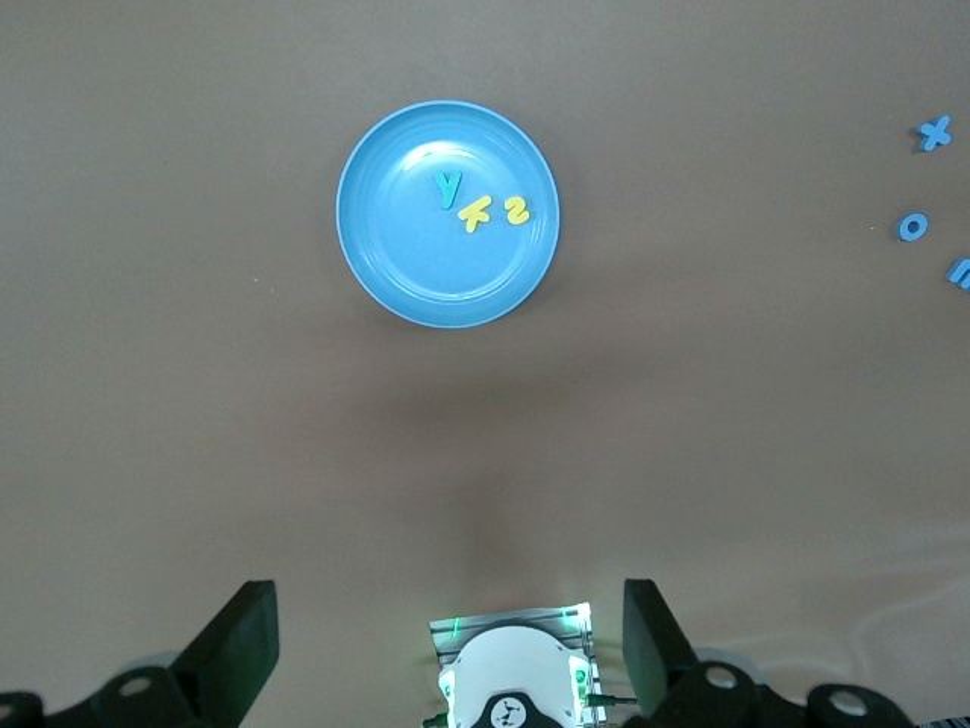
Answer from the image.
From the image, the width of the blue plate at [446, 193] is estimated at 20 centimetres.
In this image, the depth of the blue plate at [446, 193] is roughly 52 centimetres.
